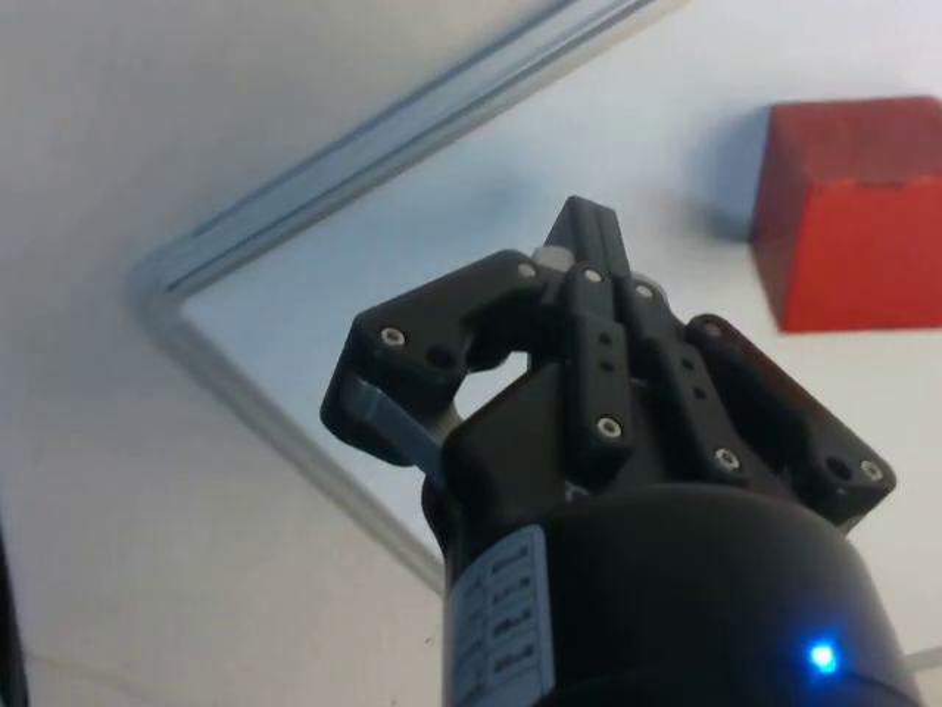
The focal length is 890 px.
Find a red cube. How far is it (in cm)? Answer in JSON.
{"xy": [848, 199], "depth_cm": 22.8}
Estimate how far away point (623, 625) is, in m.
0.11
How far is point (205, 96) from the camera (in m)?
0.28
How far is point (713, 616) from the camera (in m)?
0.11
